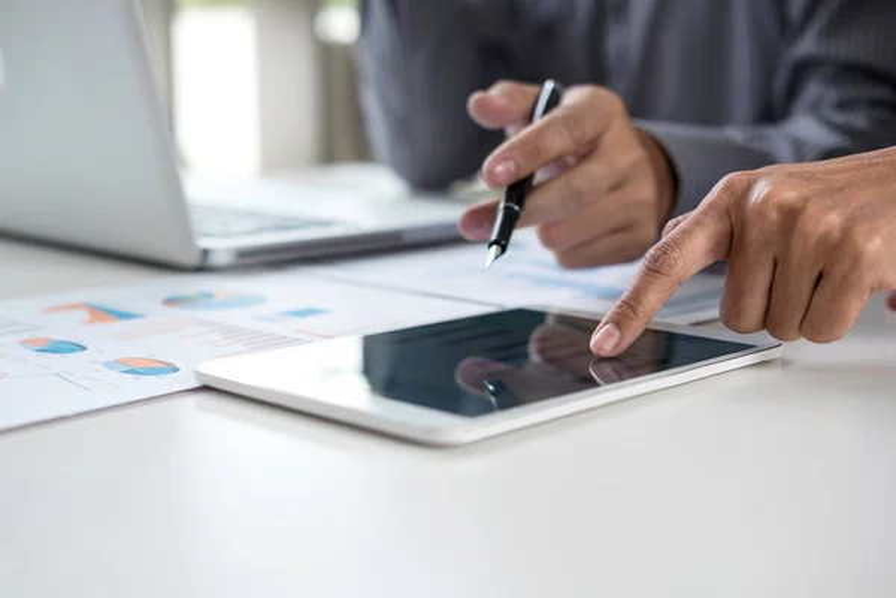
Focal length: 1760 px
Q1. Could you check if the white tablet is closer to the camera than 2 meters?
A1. yes

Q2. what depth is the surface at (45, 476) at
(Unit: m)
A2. roughly 0.725 meters

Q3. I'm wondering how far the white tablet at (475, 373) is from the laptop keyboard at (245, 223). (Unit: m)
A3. roughly 0.432 meters

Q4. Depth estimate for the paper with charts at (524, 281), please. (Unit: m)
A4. roughly 1.075 meters

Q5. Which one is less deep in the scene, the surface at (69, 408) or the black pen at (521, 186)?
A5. the surface at (69, 408)

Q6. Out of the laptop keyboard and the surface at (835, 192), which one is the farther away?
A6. the laptop keyboard

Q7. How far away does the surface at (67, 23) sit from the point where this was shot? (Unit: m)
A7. roughly 1.070 meters

